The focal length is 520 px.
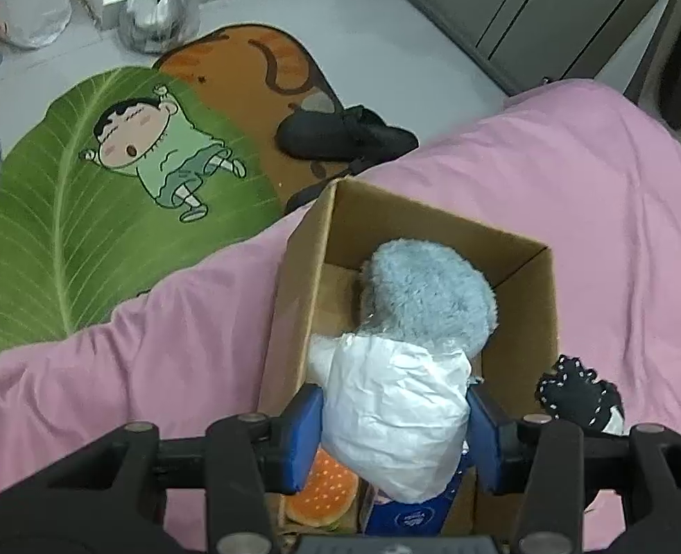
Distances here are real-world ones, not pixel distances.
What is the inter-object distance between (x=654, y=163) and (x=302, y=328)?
541 mm

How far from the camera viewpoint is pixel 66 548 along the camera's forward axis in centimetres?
5.6

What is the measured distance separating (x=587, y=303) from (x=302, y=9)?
3.884 ft

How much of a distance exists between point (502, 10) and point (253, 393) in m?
1.33

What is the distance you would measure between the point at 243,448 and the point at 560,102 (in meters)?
0.62

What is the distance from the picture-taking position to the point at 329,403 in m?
0.14

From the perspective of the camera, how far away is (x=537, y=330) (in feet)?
1.04

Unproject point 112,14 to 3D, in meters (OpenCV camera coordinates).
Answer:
(-0.555, -0.612, 1.028)

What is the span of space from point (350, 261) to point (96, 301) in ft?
1.90

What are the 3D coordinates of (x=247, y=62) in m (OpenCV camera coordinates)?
(-0.225, -0.495, 1.121)

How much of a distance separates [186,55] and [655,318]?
42.27 inches

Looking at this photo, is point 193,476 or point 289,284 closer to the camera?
point 193,476

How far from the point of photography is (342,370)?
141mm

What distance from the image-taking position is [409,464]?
13.2 cm

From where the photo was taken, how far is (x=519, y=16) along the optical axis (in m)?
1.22

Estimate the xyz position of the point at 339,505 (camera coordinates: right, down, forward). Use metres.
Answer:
(-0.003, 0.133, 0.281)

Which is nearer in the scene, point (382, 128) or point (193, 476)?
point (193, 476)

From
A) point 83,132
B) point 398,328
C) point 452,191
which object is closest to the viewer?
point 398,328

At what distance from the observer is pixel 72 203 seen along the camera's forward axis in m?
0.84

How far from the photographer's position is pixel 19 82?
929 mm

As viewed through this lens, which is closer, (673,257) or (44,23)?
(673,257)

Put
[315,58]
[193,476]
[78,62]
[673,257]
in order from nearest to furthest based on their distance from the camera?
[193,476] < [673,257] < [78,62] < [315,58]

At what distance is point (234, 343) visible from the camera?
0.33 m
